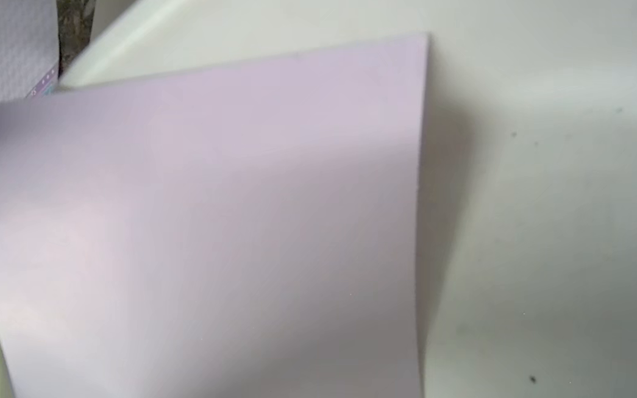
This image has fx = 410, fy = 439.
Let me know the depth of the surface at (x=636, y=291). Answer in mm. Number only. 82
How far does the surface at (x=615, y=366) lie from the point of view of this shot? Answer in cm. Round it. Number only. 8
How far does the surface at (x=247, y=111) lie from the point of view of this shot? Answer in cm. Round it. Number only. 8
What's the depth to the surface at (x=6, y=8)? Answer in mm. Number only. 255
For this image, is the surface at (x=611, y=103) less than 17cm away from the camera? Yes.
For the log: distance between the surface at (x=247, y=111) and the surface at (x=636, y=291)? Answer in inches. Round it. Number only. 3
